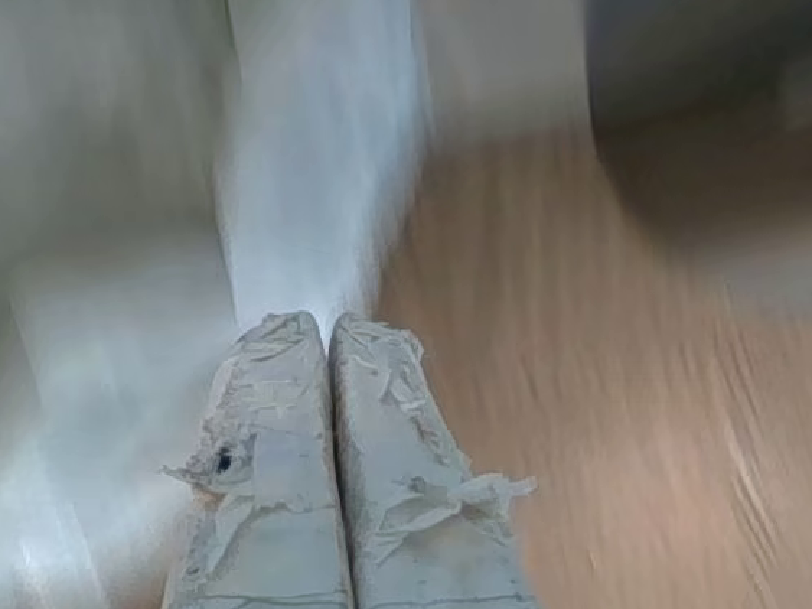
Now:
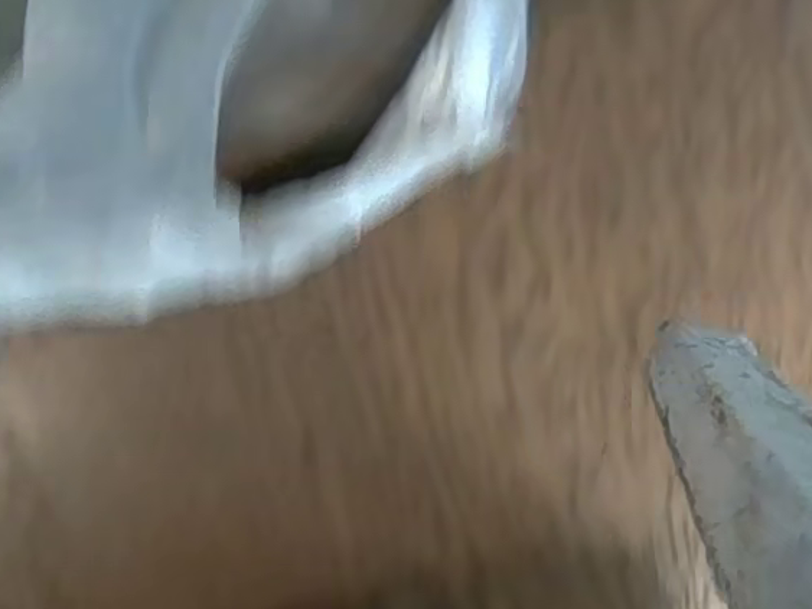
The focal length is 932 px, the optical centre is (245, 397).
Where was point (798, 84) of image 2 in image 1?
[477, 413]
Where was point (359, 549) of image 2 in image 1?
out of view
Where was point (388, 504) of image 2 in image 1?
out of view
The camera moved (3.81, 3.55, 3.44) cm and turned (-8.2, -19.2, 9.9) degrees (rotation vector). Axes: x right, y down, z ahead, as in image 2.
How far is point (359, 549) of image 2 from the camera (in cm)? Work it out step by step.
In image 1: out of view, so can't triangulate
Estimated depth ≈ 45.8 cm
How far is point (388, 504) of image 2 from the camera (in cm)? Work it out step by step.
In image 1: out of view, so can't triangulate
Estimated depth ≈ 44.7 cm
